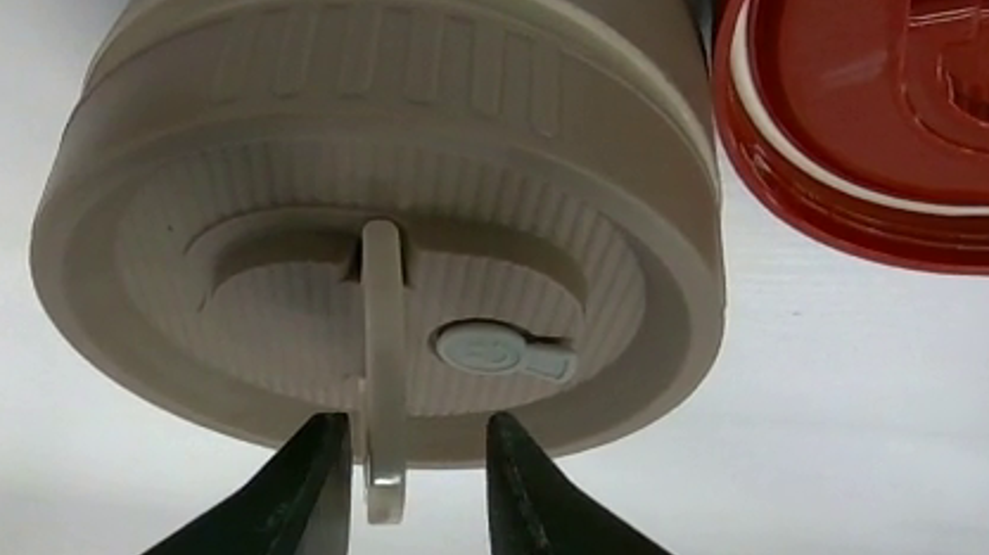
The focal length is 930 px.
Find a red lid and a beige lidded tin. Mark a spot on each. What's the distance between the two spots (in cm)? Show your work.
Red lid: pixel (964, 8), depth ≈ 15.3 cm
Beige lidded tin: pixel (373, 100), depth ≈ 12.1 cm
Offset across the image ≈ 10.0 cm
Depth offset = 15.3 - 12.1 = 3.2 cm
Straight-line distance = √(offset across the image² + depth offset²) = √(10.0² + 3.2²) = 10.5 cm
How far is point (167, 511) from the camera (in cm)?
45.1
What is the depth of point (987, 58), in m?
0.160
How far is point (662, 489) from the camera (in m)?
0.342
